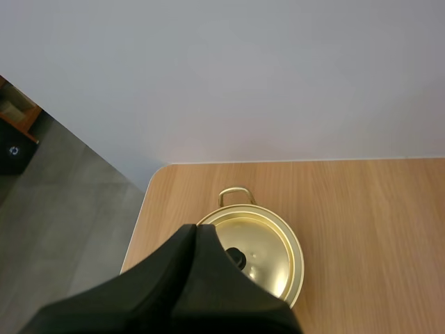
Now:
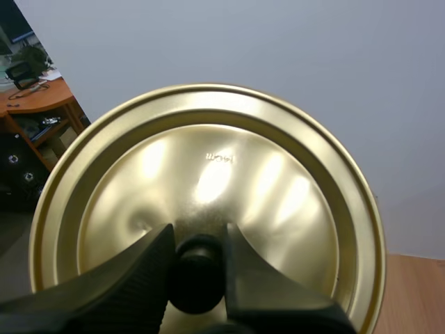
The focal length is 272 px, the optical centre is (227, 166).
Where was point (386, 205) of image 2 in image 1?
[396, 94]
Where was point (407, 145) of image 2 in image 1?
out of view
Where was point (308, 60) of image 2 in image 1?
out of view
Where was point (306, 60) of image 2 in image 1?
out of view
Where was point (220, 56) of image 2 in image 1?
out of view
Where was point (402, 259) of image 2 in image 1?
[411, 162]
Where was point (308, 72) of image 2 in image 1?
out of view
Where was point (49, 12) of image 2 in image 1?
out of view
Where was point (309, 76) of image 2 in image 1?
out of view
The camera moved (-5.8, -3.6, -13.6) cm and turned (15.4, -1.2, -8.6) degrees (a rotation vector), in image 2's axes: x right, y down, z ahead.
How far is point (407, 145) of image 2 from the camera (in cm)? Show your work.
Same point in image 1: out of view, so can't triangulate
Depth ≈ 39.3 cm
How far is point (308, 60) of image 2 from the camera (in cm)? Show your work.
Same point in image 1: out of view, so can't triangulate
Depth ≈ 34.6 cm
